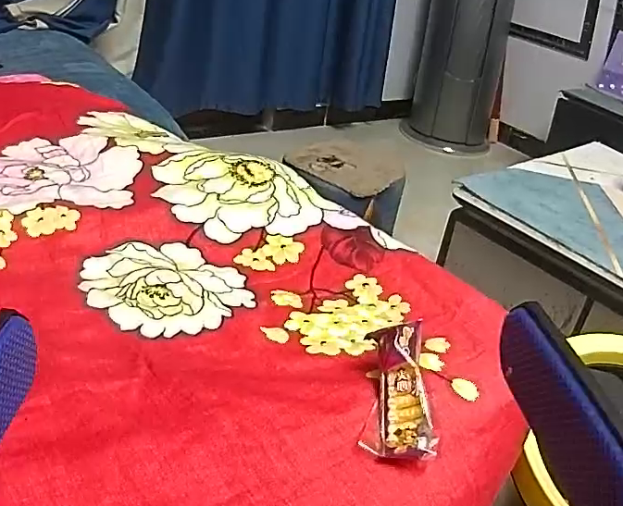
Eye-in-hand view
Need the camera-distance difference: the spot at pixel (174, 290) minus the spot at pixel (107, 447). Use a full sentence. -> The depth of the spot at pixel (174, 290) exceeds that of the spot at pixel (107, 447) by 12.8 centimetres.
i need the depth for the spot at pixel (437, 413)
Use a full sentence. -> The distance from the camera to the spot at pixel (437, 413) is 29.6 centimetres.
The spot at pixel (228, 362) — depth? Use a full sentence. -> The distance between the lens and the spot at pixel (228, 362) is 31.4 centimetres.
